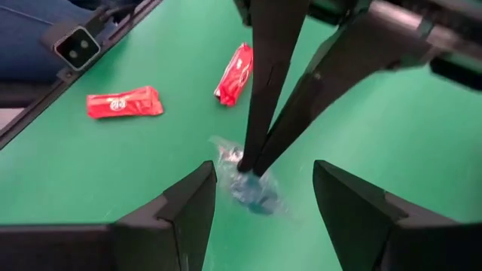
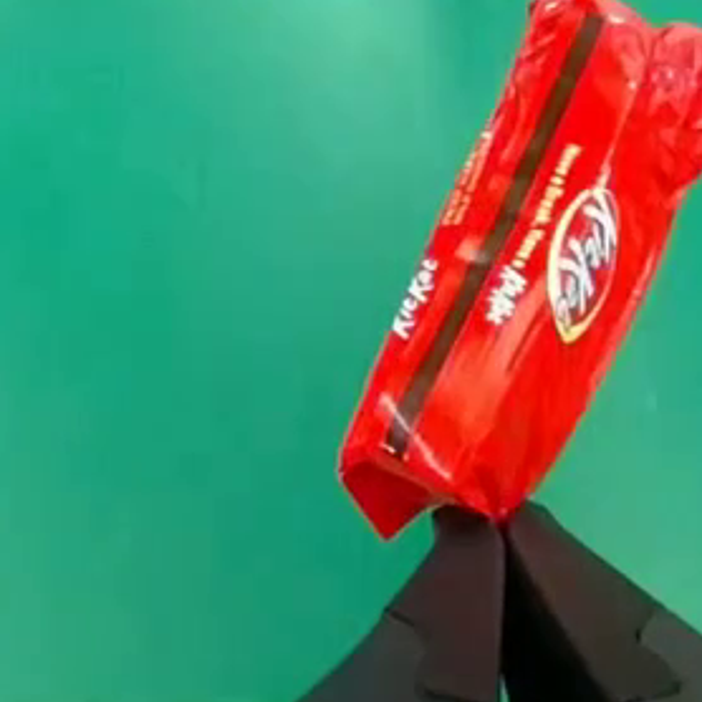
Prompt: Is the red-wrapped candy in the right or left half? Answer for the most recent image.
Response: right

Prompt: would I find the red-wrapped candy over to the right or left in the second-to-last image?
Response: left

